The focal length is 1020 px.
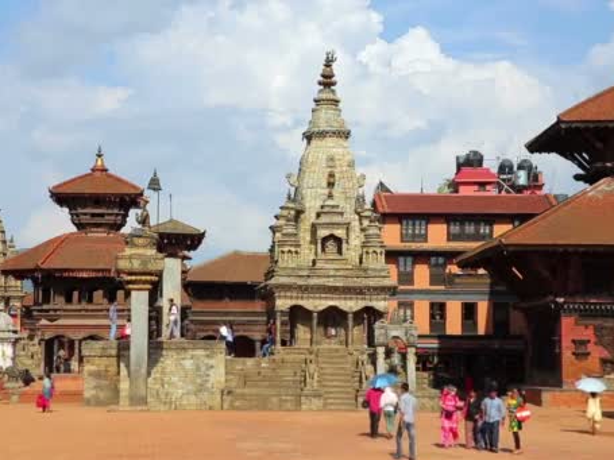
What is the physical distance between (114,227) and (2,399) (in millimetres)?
19920

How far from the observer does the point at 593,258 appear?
36373 mm

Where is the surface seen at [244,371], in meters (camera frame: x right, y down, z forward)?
(-2.22, 5.06, 36.36)

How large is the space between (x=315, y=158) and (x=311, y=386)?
21109mm

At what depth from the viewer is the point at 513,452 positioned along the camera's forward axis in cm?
2226

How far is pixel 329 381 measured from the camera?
1544 inches

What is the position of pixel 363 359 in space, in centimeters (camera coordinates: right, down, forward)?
(230, 526, 4129)

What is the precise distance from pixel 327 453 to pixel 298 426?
22.7 feet

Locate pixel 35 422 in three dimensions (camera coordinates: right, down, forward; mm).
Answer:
(-7846, 5582, 29387)

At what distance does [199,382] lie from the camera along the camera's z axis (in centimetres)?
3460

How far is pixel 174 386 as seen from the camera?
34158 mm

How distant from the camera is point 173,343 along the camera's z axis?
34.4 meters

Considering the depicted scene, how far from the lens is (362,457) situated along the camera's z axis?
819 inches

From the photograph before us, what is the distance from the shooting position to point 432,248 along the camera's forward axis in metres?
59.8

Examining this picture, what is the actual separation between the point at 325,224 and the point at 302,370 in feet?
47.8

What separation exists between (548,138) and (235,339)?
110 feet

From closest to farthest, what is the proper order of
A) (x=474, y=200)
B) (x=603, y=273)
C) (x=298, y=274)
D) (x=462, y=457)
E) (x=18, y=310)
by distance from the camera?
(x=462, y=457), (x=603, y=273), (x=298, y=274), (x=474, y=200), (x=18, y=310)

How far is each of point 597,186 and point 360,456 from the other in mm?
21470

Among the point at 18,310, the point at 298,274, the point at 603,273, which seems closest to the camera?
the point at 603,273

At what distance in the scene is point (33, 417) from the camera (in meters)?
31.6

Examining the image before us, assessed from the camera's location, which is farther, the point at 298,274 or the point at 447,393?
the point at 298,274

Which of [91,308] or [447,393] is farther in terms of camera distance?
[91,308]

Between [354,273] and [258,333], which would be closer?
[354,273]
